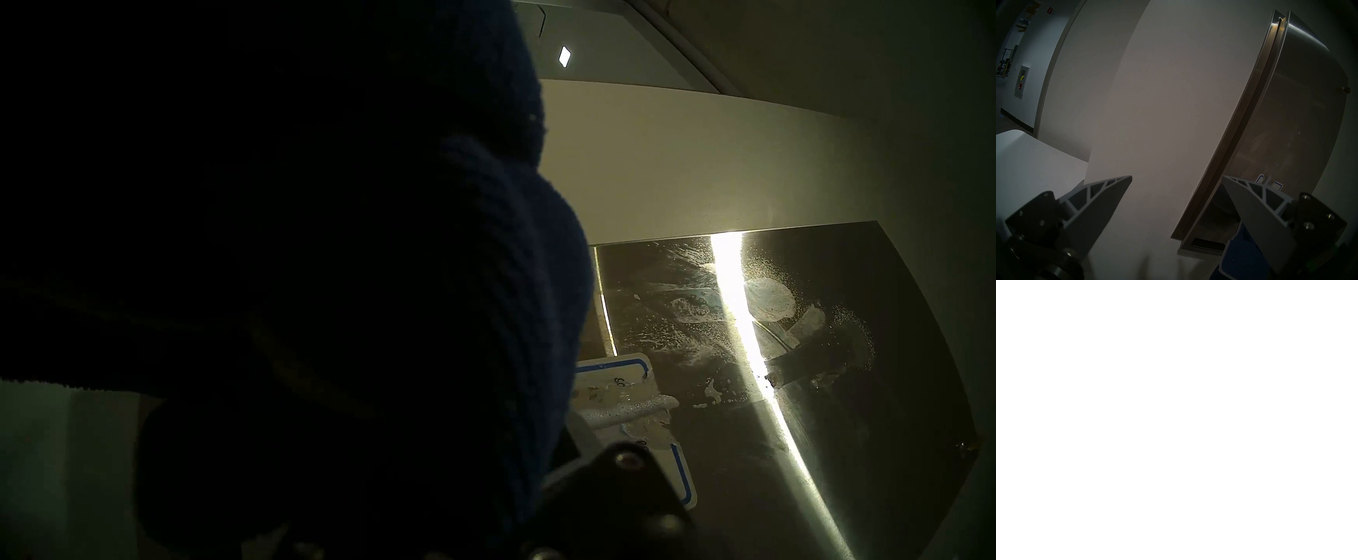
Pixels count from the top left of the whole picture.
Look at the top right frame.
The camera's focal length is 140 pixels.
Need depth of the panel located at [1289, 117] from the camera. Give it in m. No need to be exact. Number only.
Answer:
0.27
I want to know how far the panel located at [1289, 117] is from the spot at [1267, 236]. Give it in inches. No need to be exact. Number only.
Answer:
12
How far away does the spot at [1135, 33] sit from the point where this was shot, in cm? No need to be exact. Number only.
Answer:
27
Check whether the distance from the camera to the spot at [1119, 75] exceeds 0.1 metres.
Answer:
yes
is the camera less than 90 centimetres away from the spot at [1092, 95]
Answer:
yes
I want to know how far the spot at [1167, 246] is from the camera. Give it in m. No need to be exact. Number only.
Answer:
0.39
